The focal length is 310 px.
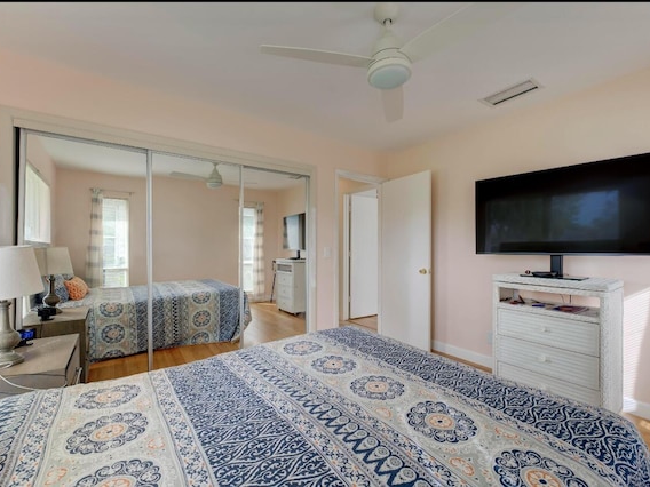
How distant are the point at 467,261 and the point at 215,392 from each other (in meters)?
2.56

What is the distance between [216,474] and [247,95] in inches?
92.9

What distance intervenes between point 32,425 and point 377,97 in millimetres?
2528

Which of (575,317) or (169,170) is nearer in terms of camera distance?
(575,317)

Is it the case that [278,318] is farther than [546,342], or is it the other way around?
[278,318]

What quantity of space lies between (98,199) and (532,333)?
318 cm

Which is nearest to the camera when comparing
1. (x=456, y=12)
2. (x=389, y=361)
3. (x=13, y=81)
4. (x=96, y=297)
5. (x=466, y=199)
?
(x=456, y=12)

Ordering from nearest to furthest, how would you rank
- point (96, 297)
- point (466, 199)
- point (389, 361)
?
1. point (389, 361)
2. point (96, 297)
3. point (466, 199)

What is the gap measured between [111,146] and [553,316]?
10.6ft

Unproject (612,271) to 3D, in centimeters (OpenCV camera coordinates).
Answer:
(199, 19, 214)

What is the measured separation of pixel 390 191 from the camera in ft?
11.8

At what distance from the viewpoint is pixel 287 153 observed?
304cm

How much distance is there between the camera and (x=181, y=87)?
7.48ft

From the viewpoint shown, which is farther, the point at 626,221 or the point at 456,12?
the point at 626,221

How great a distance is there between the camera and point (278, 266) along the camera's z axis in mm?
3124

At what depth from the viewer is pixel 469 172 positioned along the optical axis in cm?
300

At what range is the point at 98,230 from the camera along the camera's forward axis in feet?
7.47

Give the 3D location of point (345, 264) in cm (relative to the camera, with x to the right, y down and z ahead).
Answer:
(30, 31, 465)

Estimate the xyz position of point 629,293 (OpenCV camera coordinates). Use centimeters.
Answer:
(204, 33, 206)

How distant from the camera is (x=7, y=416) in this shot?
109 cm

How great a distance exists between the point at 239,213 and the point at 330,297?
4.17 feet

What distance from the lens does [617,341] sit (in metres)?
1.98

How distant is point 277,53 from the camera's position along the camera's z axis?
41.5 inches
